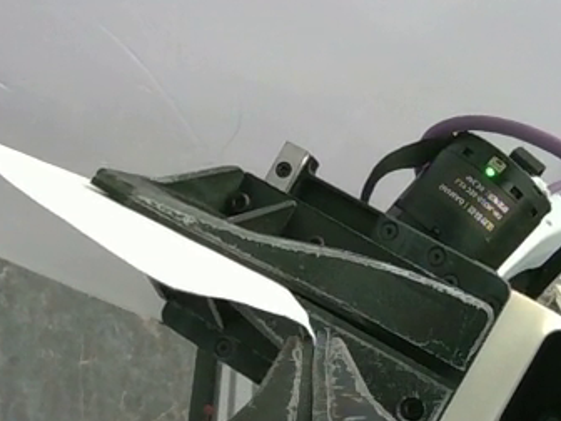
Depth to point column 32, row 127, please.
Answer: Its depth is about 0.807 m.
How far is it from point column 80, row 196 over to point column 214, row 131?
Answer: Just about 0.636 m.
Camera distance of point column 214, row 131?
Answer: Close to 0.810 m.
checking depth order, point column 77, row 236 or point column 131, row 234 nearer the camera?
Answer: It looks like point column 131, row 234 is nearer.
